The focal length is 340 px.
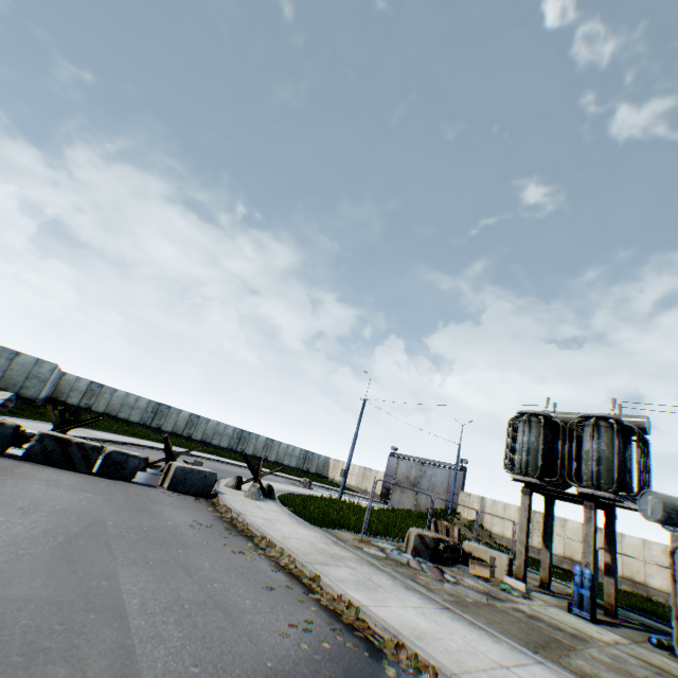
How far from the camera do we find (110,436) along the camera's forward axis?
2119 centimetres

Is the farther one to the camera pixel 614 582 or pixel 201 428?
pixel 201 428

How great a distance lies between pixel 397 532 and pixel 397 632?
12.6m

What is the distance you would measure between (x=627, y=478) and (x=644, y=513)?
4.23m

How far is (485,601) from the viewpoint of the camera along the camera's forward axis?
9000 mm

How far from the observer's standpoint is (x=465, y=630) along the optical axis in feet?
20.9

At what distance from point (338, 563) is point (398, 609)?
7.48 ft

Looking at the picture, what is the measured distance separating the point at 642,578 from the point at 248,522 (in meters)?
29.3

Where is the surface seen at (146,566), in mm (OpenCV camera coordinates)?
(-3124, 3692, 5508)

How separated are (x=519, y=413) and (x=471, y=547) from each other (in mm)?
5982

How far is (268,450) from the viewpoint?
4766cm

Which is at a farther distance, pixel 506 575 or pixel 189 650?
pixel 506 575

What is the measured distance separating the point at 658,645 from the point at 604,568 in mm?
3008

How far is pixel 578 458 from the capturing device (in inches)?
555

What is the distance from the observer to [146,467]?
13.9 metres

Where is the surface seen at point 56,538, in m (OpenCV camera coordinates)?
(-4.59, 3.25, 5.51)

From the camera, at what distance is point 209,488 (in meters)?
12.9

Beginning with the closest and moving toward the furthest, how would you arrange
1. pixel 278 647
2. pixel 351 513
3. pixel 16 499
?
1. pixel 278 647
2. pixel 16 499
3. pixel 351 513

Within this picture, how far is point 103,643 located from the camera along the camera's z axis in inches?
137

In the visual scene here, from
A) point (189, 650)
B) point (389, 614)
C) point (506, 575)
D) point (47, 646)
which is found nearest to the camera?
point (47, 646)

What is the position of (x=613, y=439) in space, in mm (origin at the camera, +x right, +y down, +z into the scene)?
(9731, 3544, 12000)

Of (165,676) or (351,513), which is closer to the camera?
(165,676)

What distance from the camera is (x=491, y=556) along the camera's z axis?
1222 cm
